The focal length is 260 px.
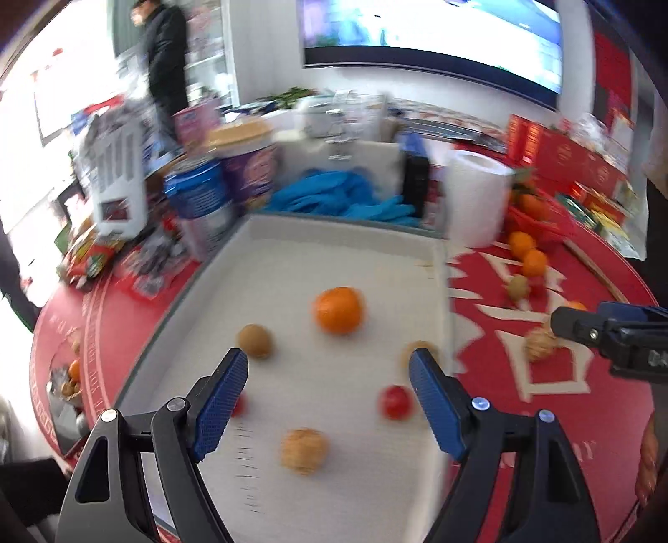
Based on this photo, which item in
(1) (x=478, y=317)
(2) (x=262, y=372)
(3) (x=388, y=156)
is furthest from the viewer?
(3) (x=388, y=156)

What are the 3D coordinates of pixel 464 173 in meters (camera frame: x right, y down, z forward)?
(0.142, -0.117, 0.222)

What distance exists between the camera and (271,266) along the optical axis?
0.25 meters

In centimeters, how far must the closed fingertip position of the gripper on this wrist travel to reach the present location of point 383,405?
5.3

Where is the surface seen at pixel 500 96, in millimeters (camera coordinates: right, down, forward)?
(1212, -1319, 1111)

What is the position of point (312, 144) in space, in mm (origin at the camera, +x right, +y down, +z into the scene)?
(-18, -164, 268)

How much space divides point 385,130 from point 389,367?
0.801 ft

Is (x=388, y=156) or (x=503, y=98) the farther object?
(x=503, y=98)

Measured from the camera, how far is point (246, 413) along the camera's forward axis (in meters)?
0.15

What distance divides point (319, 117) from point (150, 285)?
261 mm

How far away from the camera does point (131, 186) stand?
8.06 inches

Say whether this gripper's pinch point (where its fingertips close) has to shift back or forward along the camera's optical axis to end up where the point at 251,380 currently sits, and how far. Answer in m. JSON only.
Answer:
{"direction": "forward", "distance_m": 0.040}

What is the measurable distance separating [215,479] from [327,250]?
0.23m

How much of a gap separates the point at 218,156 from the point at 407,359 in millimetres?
257

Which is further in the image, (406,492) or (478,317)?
(478,317)

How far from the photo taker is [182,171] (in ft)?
0.64

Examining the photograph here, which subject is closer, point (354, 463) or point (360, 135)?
point (354, 463)

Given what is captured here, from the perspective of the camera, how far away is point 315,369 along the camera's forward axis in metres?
0.18

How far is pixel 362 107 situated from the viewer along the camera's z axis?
0.792ft

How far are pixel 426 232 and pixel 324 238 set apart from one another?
106 mm

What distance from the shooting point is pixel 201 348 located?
18.9 cm

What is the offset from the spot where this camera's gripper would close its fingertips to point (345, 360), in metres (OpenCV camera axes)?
(0.013, 0.020, 0.050)

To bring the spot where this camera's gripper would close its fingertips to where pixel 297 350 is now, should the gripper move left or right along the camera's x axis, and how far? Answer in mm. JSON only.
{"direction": "left", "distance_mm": 23}

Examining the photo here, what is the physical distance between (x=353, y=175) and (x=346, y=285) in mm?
134

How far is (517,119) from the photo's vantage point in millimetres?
946

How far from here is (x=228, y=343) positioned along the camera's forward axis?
19.2 centimetres

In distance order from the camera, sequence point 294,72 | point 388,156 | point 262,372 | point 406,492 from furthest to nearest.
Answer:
point 294,72, point 388,156, point 262,372, point 406,492
